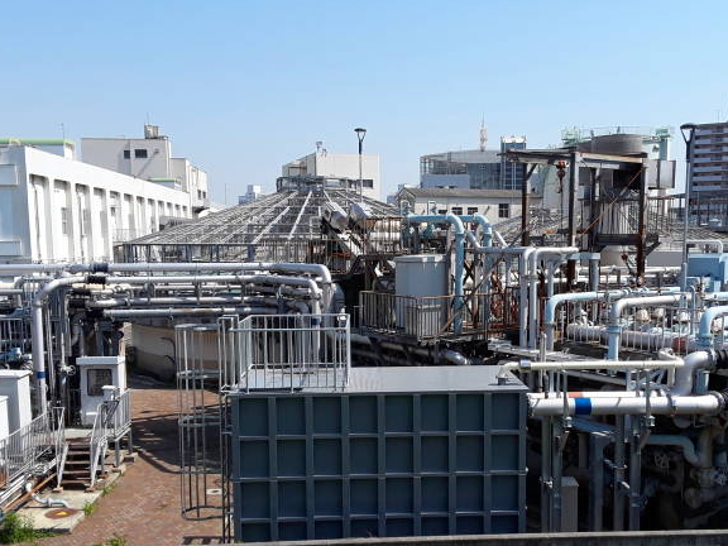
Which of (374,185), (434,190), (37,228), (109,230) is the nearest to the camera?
(37,228)

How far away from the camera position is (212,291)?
72.0 feet

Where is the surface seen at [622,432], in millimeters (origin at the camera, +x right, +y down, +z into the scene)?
(4172, 2578, 11534)

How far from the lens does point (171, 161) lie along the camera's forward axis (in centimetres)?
8183

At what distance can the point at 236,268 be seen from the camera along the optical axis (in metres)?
20.4

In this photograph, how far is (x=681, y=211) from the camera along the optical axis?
185 ft

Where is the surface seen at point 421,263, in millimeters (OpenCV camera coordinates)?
(1387, -221, 17591)

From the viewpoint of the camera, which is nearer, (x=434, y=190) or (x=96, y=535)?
(x=96, y=535)

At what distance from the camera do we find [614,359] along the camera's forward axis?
13.2 metres

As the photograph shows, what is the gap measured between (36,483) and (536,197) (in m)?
46.5

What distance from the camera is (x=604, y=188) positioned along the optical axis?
842 inches

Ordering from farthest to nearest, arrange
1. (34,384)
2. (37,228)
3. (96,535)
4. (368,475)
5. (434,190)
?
1. (434,190)
2. (37,228)
3. (34,384)
4. (96,535)
5. (368,475)

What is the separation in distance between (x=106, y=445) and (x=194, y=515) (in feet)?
13.8

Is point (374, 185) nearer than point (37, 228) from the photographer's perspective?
No

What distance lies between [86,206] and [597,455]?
124 ft

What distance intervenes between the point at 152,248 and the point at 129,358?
4548mm

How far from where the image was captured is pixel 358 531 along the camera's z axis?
9773 mm

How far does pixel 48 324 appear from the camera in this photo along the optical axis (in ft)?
59.7

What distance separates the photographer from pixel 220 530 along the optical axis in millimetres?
12640

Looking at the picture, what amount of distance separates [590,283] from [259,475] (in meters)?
12.5

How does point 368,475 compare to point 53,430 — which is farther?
point 53,430

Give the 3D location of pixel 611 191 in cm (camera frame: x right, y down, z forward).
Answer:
(722, -238, 2121)

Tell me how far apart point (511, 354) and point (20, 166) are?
2827 centimetres
